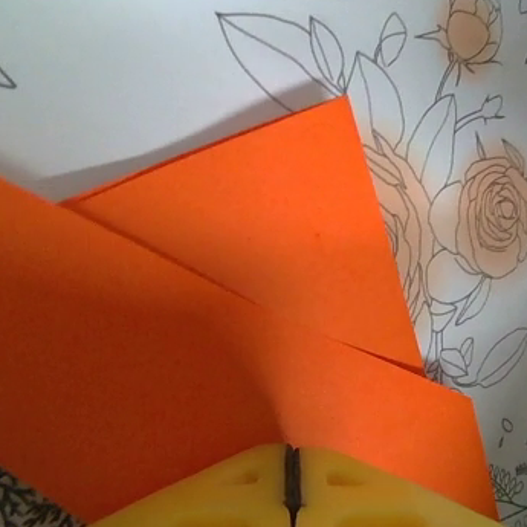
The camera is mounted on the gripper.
<question>need to line up on the orange sheet at (103,371), how much each way
Answer in a sentence.</question>
<answer>Lining up the fingers on the orange sheet at (103,371) means moving them 2.4 centimetres left and 2.7 centimetres up.</answer>
<question>What depth would a depth sensor at the camera report for the orange sheet at (103,371)? Use a full sentence.</question>
<answer>The distance from the camera to the orange sheet at (103,371) comes out to 7.4 centimetres.</answer>
